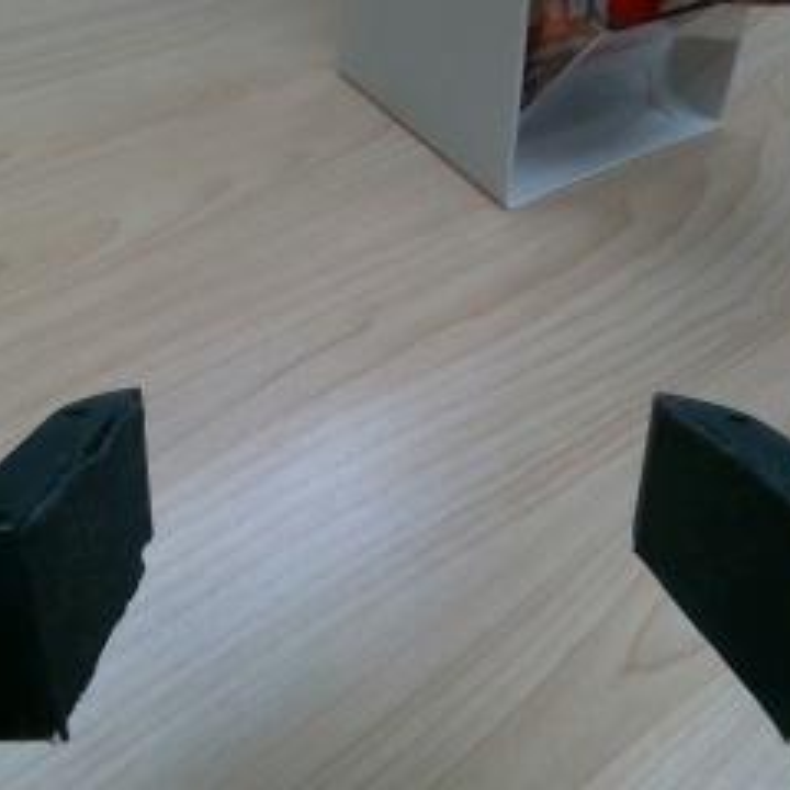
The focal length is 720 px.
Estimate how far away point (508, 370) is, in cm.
23.5
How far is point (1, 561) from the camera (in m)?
0.067
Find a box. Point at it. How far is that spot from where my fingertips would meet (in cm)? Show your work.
Where the fingertips would meet: at (384, 443), depth ≈ 11.4 cm
Box: at (449, 83), depth ≈ 28.4 cm
Forward = object depth − fingertip depth = 28.4 − 11.4 = 17.0 cm
Right of the fingertips ≈ 4.1 cm
Down from the fingertips ≈ -13.2 cm
Straight-line distance = √(forward² + right² + down²) = √(17.0² + 4.1² + (-13.2)²) = 21.9 cm
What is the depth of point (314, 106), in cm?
32.8
